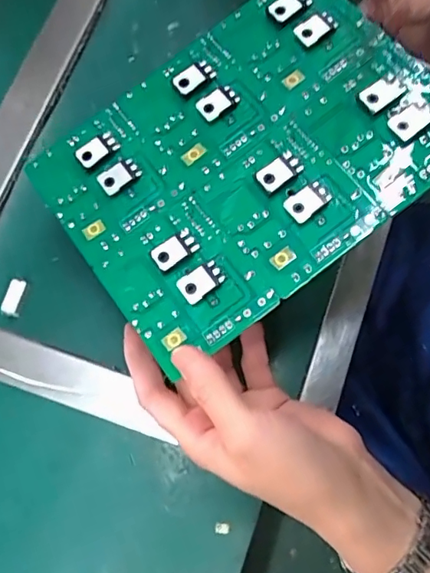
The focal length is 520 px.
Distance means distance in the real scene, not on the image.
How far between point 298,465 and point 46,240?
0.239m

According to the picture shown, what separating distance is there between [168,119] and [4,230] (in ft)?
0.465

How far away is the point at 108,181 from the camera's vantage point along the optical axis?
12.24 inches

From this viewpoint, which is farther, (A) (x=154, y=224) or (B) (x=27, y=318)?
(B) (x=27, y=318)

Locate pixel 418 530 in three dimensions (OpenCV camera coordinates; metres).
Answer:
(0.105, 0.126, 0.256)

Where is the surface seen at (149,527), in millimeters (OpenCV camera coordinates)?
(-41, 148, 310)

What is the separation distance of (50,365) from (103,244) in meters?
0.092

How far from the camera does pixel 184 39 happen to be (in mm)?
442

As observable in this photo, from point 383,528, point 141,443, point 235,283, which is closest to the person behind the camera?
point 383,528

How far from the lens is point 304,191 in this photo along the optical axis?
0.942 feet

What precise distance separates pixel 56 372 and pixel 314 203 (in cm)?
19.2

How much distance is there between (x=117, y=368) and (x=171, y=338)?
7.5cm

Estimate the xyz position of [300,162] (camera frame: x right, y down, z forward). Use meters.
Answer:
(0.048, -0.069, 0.295)

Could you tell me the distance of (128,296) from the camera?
289mm

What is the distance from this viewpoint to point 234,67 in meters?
0.326

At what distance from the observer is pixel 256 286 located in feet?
0.918

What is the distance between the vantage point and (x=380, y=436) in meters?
0.413

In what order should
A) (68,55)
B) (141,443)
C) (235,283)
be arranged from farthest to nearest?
1. (68,55)
2. (141,443)
3. (235,283)

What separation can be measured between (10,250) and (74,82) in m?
0.144

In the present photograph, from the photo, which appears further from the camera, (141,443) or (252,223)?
(141,443)

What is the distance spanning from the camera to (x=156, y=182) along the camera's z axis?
12.11 inches

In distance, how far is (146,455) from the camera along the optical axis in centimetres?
32.0

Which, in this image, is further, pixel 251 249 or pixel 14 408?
pixel 14 408
